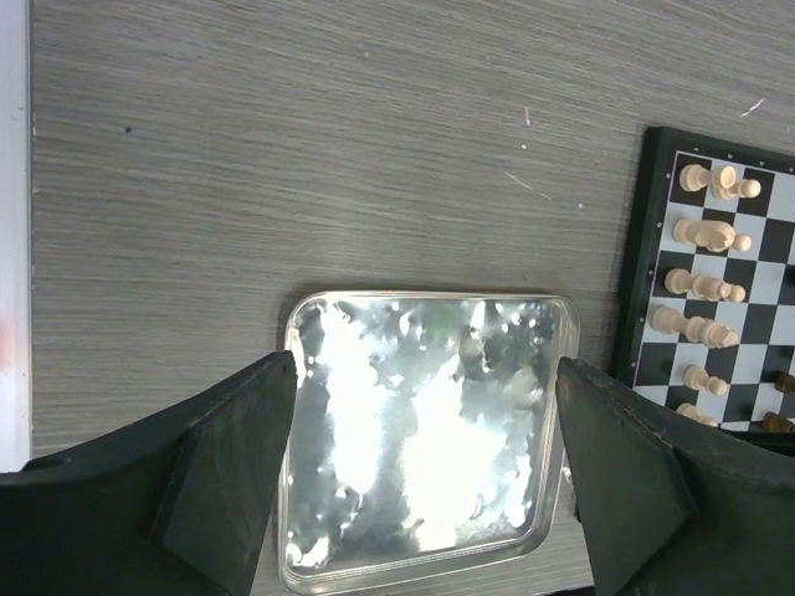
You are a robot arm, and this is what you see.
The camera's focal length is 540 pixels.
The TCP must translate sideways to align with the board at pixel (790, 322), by 28 centimetres right.
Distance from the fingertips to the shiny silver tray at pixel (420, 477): 21 centimetres.
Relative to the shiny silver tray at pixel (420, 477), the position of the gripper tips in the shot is higher.
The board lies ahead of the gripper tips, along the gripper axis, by 17 centimetres.
